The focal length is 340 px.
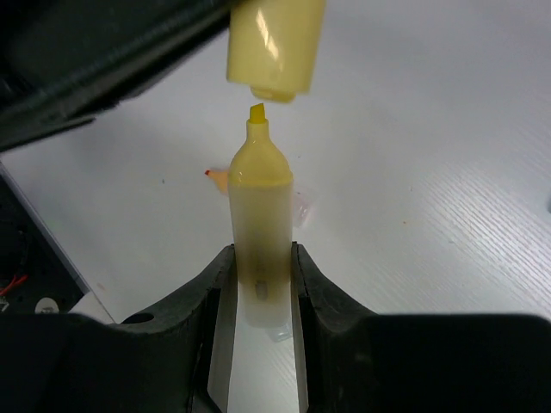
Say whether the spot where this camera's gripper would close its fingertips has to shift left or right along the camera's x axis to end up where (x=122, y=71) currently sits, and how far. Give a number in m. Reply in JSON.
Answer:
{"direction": "left", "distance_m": 0.033}

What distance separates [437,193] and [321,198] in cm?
9.2

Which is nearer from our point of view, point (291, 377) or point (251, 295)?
point (251, 295)

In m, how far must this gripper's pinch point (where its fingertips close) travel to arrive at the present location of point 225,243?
0.16

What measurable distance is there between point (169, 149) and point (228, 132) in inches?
2.51

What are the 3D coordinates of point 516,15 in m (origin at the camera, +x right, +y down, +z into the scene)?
(0.190, -0.154, 0.268)

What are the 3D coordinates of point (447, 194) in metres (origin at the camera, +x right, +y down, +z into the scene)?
(0.133, -0.012, 0.265)

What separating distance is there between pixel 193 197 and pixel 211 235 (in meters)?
0.04

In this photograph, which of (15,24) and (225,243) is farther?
(225,243)

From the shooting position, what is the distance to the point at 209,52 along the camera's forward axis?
1.101 feet

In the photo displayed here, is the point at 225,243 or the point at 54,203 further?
the point at 54,203

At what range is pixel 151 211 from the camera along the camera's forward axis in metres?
0.33

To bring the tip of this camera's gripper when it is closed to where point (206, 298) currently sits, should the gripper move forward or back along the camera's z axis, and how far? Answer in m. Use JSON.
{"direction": "back", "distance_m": 0.062}

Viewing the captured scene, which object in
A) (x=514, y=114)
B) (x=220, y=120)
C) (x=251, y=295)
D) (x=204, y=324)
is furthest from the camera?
(x=220, y=120)

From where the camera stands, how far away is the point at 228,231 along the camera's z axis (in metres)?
0.31

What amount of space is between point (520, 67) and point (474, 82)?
0.110ft

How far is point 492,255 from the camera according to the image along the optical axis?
25.2 cm

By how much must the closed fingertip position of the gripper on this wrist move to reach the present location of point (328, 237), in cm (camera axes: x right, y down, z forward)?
(4.8, 0.4, 13.6)

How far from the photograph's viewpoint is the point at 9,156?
0.39 m

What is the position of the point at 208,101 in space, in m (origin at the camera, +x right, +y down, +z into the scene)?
(-0.066, -0.105, 0.329)

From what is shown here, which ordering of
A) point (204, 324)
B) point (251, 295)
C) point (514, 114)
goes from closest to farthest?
point (204, 324) < point (251, 295) < point (514, 114)

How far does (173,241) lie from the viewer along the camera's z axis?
0.32 metres

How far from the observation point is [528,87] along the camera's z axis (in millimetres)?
259

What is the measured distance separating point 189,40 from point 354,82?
0.24m

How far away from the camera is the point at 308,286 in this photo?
9.6 cm

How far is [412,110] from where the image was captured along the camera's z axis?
27.9 centimetres

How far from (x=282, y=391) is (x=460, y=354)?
0.929ft
